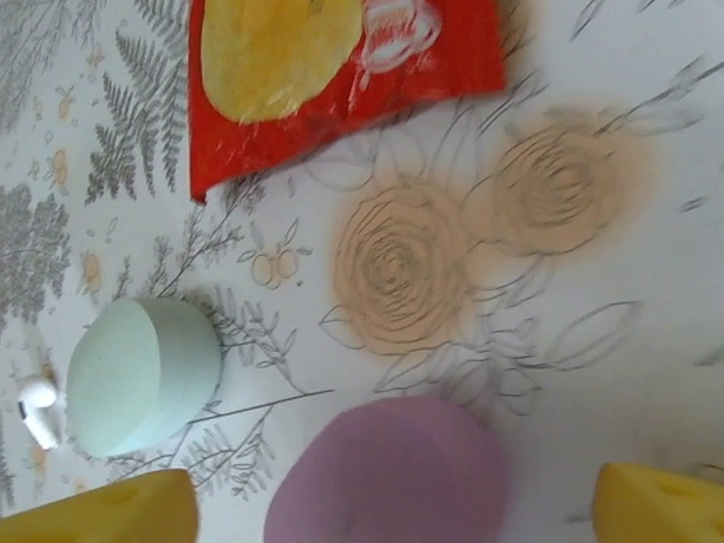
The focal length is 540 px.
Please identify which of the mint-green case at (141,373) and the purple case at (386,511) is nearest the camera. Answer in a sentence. That's the purple case.
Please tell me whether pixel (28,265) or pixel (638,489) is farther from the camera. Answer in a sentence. I'd go with pixel (28,265).
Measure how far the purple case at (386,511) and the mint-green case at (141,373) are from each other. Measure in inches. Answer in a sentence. It's about 3.5 inches.
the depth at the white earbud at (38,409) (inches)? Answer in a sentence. Its depth is about 9.3 inches.
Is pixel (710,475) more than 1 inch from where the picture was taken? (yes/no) Yes.
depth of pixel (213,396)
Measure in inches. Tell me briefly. Approximately 6.8 inches.
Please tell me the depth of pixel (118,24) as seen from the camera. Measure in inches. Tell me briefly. Close to 8.9 inches.
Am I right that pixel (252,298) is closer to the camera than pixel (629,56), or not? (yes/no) No.
